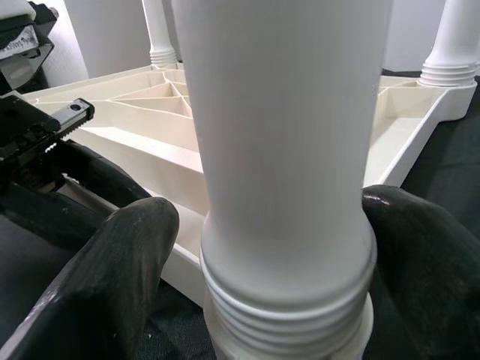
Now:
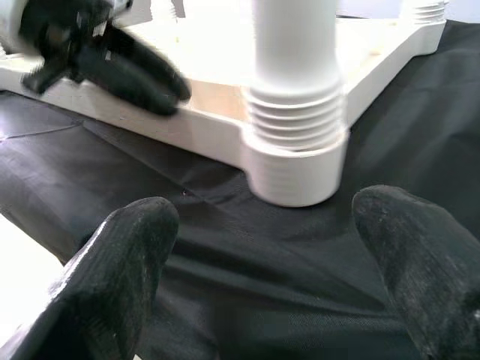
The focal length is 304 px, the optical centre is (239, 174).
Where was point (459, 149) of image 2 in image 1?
out of view
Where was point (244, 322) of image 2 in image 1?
out of view
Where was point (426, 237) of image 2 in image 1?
on the gripper
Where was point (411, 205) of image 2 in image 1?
on the gripper
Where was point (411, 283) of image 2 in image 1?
on the gripper
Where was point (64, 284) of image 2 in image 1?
on the gripper
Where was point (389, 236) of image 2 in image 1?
on the gripper
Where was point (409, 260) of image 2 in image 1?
on the gripper
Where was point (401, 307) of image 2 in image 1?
on the gripper
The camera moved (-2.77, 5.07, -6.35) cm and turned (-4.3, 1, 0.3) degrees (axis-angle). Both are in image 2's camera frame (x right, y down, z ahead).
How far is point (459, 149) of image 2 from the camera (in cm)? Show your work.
In image 1: out of view, so can't triangulate
Estimated depth ~ 21.3 cm
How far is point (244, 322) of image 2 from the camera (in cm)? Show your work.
In image 1: out of view, so can't triangulate
Estimated depth ~ 12.3 cm
